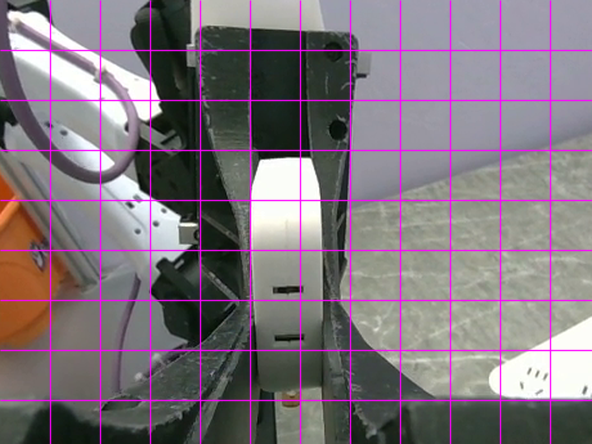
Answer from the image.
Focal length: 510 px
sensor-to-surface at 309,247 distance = 117 millimetres.
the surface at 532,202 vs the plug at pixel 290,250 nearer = The plug at pixel 290,250.
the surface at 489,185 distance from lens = 702 millimetres.
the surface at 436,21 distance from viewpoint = 694 millimetres.
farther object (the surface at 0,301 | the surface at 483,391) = The surface at 0,301.
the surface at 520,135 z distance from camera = 784 millimetres.
